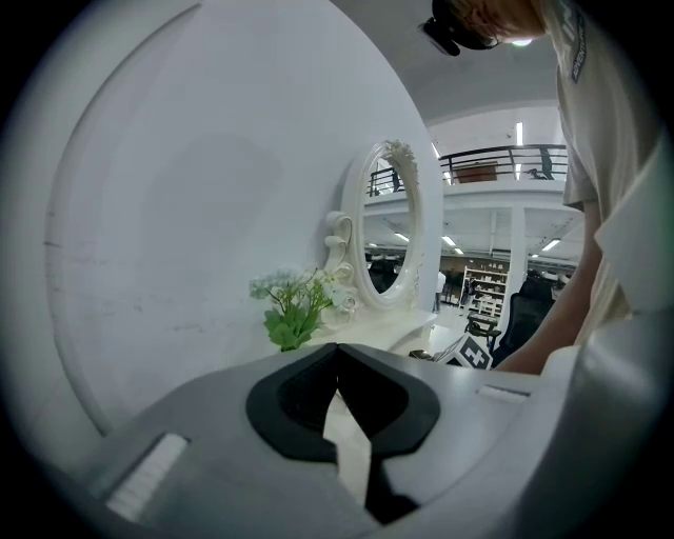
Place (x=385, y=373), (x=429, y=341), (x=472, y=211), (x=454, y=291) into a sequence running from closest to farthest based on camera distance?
1. (x=385, y=373)
2. (x=429, y=341)
3. (x=472, y=211)
4. (x=454, y=291)

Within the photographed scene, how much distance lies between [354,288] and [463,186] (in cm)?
368.5

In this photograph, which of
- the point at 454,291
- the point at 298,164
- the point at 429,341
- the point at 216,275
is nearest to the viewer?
the point at 216,275

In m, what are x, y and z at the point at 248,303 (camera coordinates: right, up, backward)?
(-0.201, -0.081, -0.327)

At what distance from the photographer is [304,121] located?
0.348 m

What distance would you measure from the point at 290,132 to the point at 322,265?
0.377 metres

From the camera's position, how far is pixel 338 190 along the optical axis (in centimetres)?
45.3

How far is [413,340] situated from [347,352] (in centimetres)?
70.4

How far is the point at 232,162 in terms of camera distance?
0.871 ft

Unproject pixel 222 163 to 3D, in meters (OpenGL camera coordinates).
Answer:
(-0.238, 0.218, -0.254)

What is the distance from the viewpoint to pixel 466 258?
187.38 inches

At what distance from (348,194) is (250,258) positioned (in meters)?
0.312

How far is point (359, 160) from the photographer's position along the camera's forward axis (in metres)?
0.446

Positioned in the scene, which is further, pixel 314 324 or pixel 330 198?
pixel 330 198

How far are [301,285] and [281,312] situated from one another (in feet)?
0.221

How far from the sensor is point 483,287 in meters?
3.968

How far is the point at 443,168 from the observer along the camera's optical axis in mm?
2984

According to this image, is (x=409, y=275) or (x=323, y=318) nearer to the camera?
(x=323, y=318)

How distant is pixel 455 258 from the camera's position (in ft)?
16.667

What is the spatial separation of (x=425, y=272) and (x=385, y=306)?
0.513m

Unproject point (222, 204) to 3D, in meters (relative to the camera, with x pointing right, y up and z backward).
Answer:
(-0.233, 0.129, -0.271)

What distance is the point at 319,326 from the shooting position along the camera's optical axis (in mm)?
397

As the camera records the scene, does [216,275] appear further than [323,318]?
No
